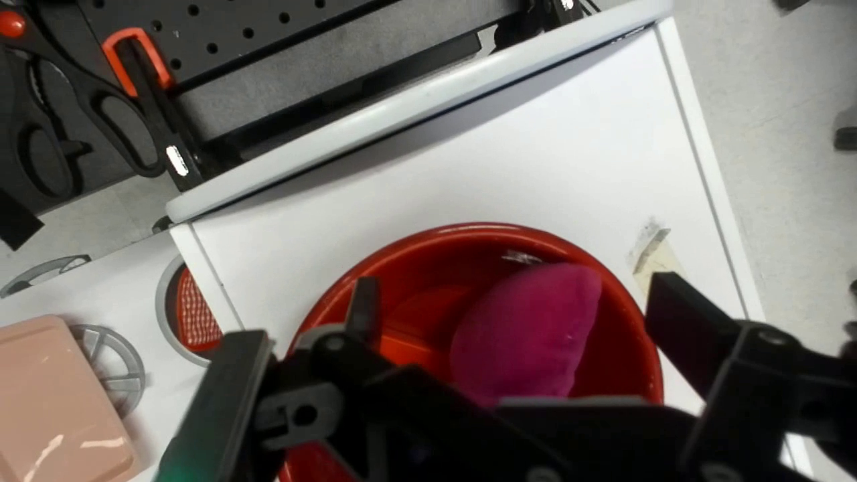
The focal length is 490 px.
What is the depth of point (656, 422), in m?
0.09
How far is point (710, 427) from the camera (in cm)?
7.7
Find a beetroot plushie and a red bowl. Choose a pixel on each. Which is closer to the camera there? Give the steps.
Beetroot plushie: at (519, 340), depth ≈ 18.5 cm
Red bowl: at (438, 268), depth ≈ 22.2 cm
Comparison: 18.5 < 22.2
Closer to the camera: beetroot plushie
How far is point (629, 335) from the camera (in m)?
0.20
